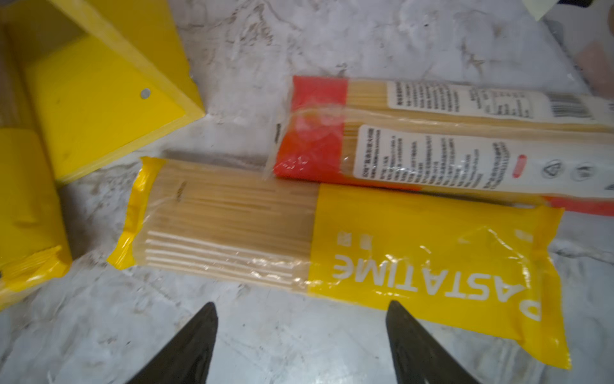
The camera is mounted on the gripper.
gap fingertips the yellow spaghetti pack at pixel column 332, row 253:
49 mm
